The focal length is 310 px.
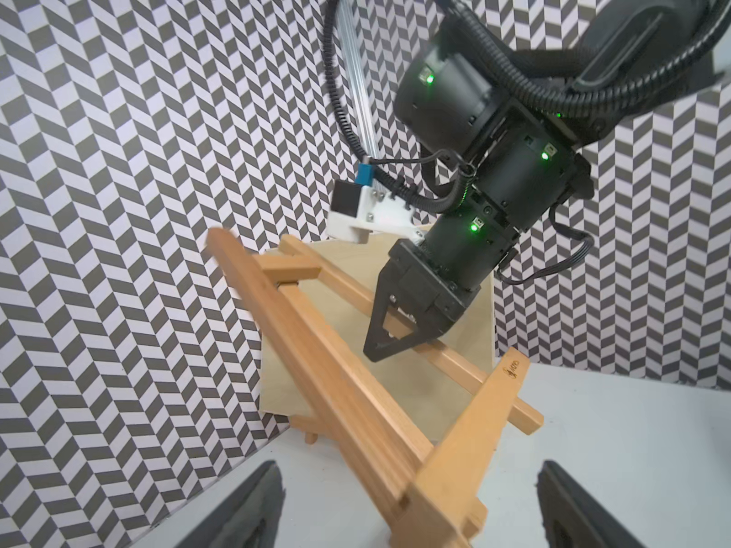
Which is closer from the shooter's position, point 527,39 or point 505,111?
point 505,111

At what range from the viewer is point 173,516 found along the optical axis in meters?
0.47

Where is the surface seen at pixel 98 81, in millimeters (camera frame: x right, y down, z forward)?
(-370, -250, 466)

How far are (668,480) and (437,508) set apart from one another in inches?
16.31

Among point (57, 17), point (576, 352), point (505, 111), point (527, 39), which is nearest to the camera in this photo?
point (505, 111)

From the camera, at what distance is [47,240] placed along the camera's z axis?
0.43 meters

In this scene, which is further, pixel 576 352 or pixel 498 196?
pixel 576 352

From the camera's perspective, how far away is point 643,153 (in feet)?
1.59

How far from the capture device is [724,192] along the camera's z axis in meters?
0.44

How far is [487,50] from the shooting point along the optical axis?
0.18 meters

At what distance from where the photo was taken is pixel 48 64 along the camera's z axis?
43.4 centimetres

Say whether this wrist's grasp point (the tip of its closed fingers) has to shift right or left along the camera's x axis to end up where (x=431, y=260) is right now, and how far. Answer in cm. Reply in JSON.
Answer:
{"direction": "right", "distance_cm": 4.2}

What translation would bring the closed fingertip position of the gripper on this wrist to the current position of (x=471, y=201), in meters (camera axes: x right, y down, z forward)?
(0.066, -0.099, 0.110)

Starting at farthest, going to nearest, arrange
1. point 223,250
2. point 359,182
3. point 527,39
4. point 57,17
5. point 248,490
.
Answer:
point 527,39, point 57,17, point 359,182, point 223,250, point 248,490

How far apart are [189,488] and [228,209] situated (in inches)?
18.13

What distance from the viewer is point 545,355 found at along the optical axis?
2.206 ft

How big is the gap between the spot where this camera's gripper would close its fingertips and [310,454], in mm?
484

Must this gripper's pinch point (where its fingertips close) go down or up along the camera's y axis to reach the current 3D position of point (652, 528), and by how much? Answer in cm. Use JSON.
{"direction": "down", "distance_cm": 18.5}

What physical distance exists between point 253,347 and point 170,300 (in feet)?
0.55

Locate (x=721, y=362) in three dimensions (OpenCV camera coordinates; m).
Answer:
(0.614, 0.142, 0.478)

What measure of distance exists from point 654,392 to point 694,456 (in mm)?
127

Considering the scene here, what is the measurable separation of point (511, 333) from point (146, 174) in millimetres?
769

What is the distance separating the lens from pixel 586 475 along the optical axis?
346 millimetres

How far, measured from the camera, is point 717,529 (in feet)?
0.85

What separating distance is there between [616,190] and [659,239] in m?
0.11

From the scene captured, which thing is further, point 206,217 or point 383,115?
point 383,115

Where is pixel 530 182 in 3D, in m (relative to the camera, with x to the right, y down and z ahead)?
(0.105, -0.054, 0.189)
